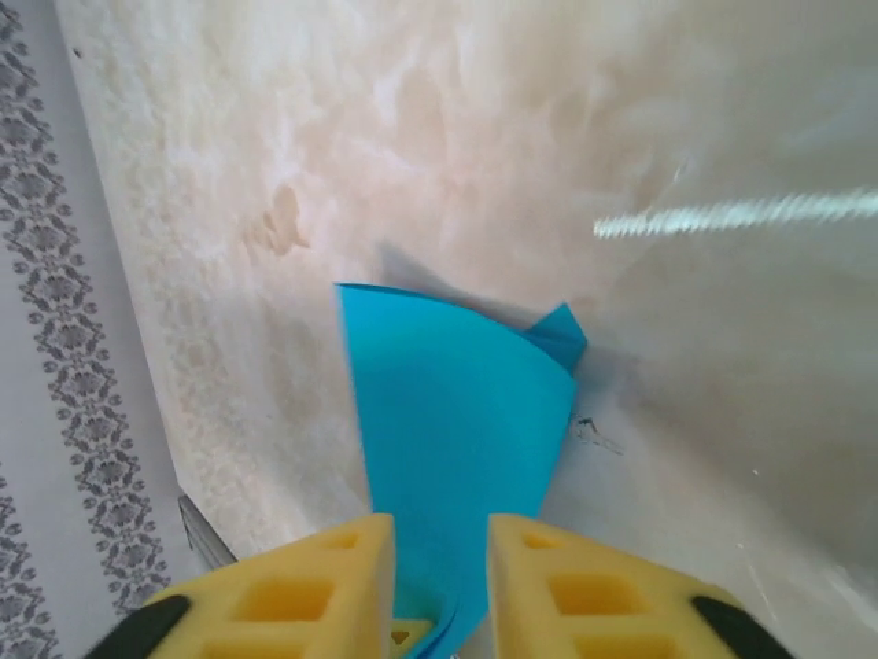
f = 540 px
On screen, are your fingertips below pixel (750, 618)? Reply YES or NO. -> NO
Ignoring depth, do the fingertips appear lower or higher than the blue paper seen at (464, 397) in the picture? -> lower
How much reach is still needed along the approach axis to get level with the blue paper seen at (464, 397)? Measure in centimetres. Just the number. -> 6.1
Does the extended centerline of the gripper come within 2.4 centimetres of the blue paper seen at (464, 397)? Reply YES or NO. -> YES
